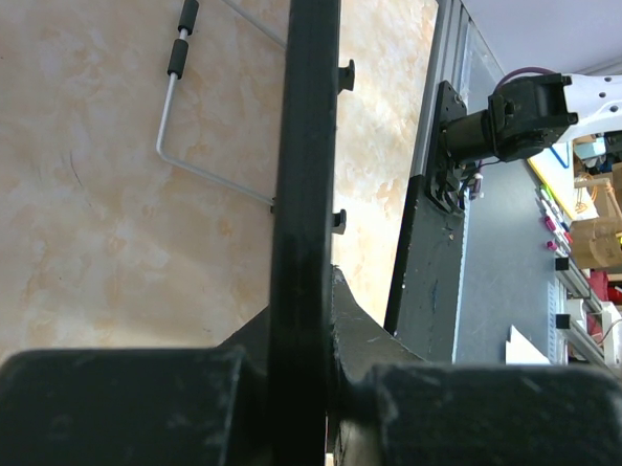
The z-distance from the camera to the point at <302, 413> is 6cm.
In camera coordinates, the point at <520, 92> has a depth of 47cm.
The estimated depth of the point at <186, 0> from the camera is 29cm.
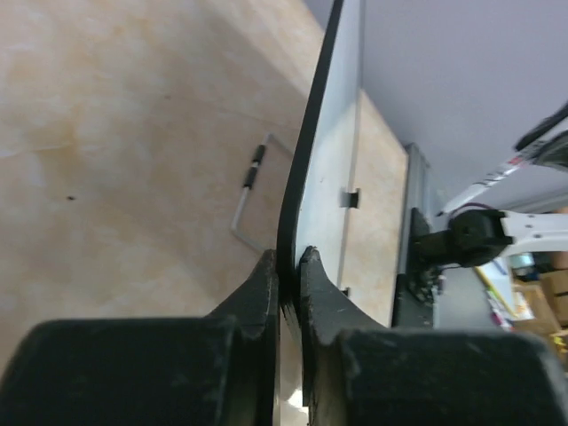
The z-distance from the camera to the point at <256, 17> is 49cm.
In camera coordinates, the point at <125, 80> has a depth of 30cm.
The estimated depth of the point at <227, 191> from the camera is 35cm.
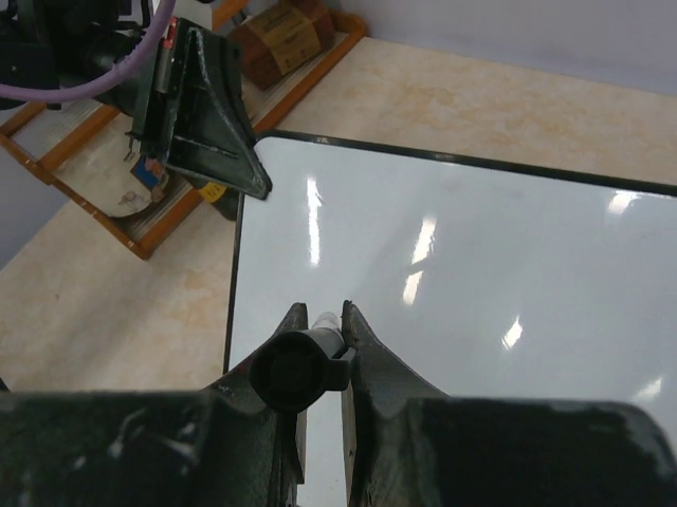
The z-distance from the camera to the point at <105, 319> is 53cm.
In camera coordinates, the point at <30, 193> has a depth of 67cm.
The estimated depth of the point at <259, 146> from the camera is 30cm.
